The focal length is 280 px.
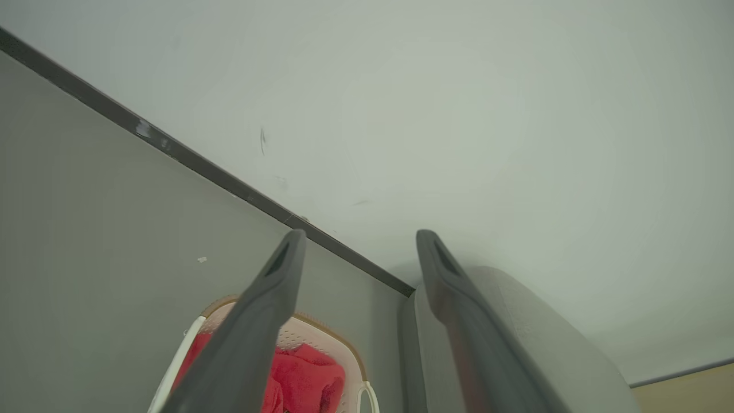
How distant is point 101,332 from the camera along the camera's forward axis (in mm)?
362

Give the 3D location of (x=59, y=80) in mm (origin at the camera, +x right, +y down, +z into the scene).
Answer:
(-580, -228, 488)

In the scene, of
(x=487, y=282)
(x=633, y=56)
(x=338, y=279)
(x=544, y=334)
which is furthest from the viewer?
(x=338, y=279)

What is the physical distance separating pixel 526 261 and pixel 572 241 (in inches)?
4.84

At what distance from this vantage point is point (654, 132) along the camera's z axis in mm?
516

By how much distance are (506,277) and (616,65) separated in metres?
0.467

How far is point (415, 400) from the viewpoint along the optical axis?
60.9 centimetres

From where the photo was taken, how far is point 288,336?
45.1 centimetres

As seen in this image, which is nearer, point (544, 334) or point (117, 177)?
point (117, 177)

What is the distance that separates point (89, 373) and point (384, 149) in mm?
564

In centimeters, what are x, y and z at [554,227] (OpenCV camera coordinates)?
(46.7, 6.8, 69.0)

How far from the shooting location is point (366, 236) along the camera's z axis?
2.461 feet

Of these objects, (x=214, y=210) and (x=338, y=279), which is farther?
(x=338, y=279)

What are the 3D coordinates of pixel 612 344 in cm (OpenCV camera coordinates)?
(99.2, 58.3, 108.4)

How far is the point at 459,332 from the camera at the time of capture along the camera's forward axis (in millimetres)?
74

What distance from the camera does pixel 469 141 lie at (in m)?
0.556

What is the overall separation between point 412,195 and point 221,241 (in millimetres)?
420

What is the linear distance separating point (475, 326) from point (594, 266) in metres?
0.947

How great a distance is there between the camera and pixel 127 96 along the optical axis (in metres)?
0.526

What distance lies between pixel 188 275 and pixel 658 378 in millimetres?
2074

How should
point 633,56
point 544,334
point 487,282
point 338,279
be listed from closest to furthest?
point 633,56, point 544,334, point 487,282, point 338,279

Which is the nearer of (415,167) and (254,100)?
(254,100)

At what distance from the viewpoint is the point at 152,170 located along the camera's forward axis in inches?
21.20
